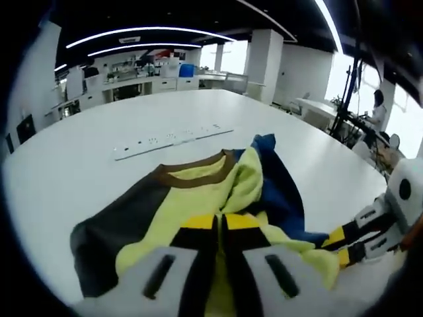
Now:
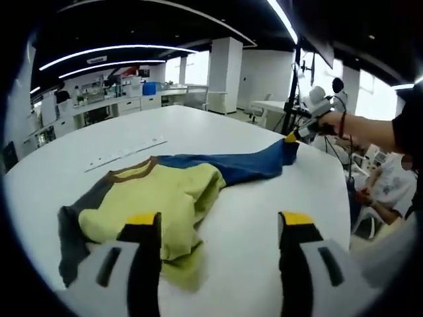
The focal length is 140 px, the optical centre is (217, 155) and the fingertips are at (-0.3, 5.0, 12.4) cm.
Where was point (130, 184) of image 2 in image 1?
[201, 193]
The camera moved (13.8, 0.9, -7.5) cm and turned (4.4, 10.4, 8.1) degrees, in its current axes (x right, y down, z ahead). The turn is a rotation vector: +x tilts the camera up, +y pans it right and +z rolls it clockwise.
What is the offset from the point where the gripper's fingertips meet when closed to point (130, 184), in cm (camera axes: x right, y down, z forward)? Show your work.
Match in image 1: (201, 193)
Lens distortion: too large to triangulate
Estimated depth ≈ 24.7 cm
Right of the camera ≈ -18.3 cm
Down from the camera ≈ 6.0 cm
Offset = (right, down, depth) - fingertips = (-18.3, 6.0, 24.7) - (-0.3, 5.0, 12.4) = (-18.0, 1.0, 12.3) cm
Would closing now pinch that exact spot? no
